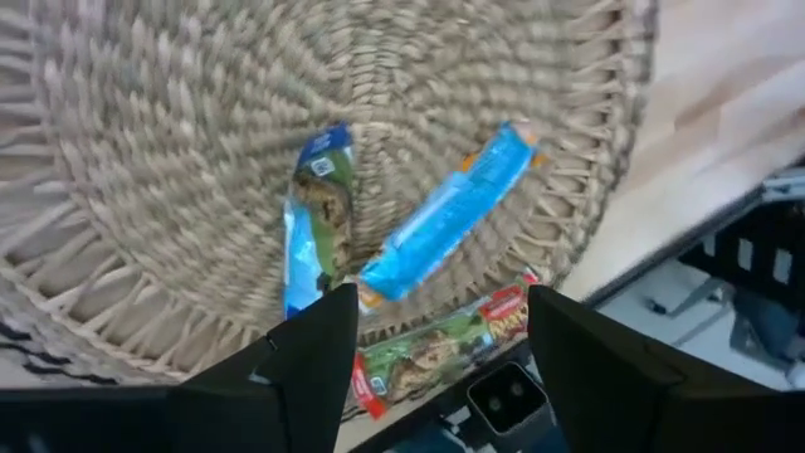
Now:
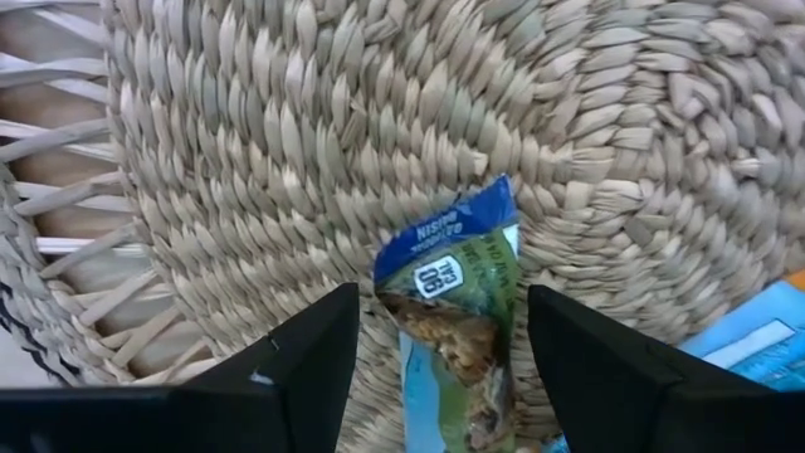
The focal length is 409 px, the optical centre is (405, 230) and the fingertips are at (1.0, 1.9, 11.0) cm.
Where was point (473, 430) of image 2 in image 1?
[338, 254]
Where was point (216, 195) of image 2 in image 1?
[130, 140]
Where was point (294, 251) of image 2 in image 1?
[191, 176]
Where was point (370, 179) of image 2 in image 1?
[240, 126]
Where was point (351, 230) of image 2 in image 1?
[230, 159]
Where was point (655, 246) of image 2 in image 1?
[399, 156]
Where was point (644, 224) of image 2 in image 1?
[393, 145]
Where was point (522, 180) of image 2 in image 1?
[328, 123]
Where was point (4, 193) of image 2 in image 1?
out of view
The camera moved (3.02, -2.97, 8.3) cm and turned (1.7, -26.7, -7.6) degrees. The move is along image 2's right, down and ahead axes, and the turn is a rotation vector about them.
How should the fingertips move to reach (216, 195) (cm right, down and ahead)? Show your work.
Match in image 1: (130, 140)
Lens distortion: small
Without the rotation = (130, 140) rotated by (-1.7, 26.7, 7.6) degrees = (364, 148)
Shift in x = 364 - 216 = 148 px
Pixels from centre = 364 - 405 = -41 px
Depth = (focal length · move right - pixels from centre · move ahead) / shift = (409 · 3.02 - (-41) · 8.3) / 148 = (1235.18 - (-340.3)) / 148 = 1575.48 / 148 = 10.6 cm
Right of the camera = (x - centre x) · depth / focal length = (216 - 405) · 10.6 / 409 = -4.9 cm
Down from the camera = (y - centre y) · depth / focal length = (195 - 230) · 10.6 / 409 = -0.9 cm
From the fingertips = (right, down, depth) - fingertips = (-4.9, -0.9, 10.6) - (1.0, 1.9, 11.0) = (-5.9, -2.8, -0.4) cm
Between the fingers? no
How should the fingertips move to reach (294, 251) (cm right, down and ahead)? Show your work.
Match in image 1: (191, 176)
Lens distortion: small
Without the rotation = (191, 176) rotated by (-1.7, 26.7, 7.6) degrees = (405, 181)
Shift in x = 405 - 294 = 111 px
Pixels from centre = 405 - 405 = 0 px
Depth = (focal length · move right - pixels from centre · move ahead) / shift = (409 · 3.02 - 0 · 8.3) / 111 = (1235.18 - 0) / 111 = 1235.18 / 111 = 11.1 cm
Right of the camera = (x - centre x) · depth / focal length = (294 - 405) · 11.1 / 409 = -3.0 cm
Down from the camera = (y - centre y) · depth / focal length = (251 - 230) · 11.1 / 409 = 0.6 cm
From the fingertips = (right, down, depth) - fingertips = (-3.0, 0.6, 11.1) - (1.0, 1.9, 11.0) = (-4.0, -1.3, 0.1) cm
Between the fingers? maybe
